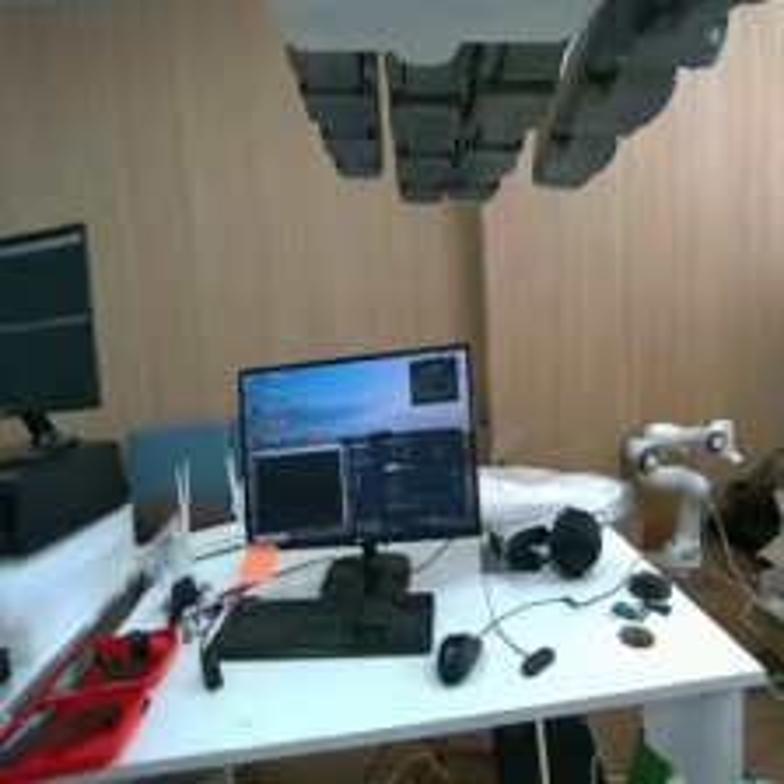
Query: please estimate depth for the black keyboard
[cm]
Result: 93.2 cm
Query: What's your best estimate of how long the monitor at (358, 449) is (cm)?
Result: 53.8 cm
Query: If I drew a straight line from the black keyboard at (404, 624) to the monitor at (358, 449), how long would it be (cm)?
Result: 31.2 cm
